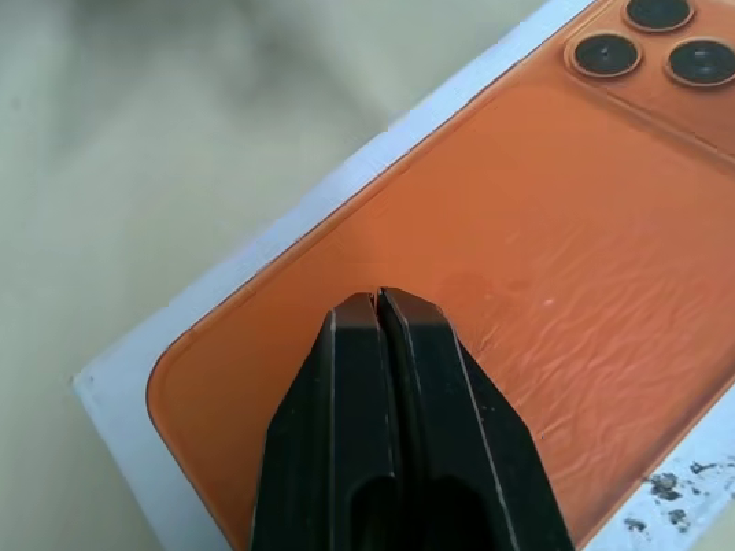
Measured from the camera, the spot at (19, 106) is 0.181 meters away.
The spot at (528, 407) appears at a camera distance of 0.093 meters.
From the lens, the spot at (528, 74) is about 0.137 meters away.
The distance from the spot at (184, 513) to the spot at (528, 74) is 0.125 meters.
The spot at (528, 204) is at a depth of 0.115 meters.
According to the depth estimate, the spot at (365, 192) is 0.124 meters from the camera.
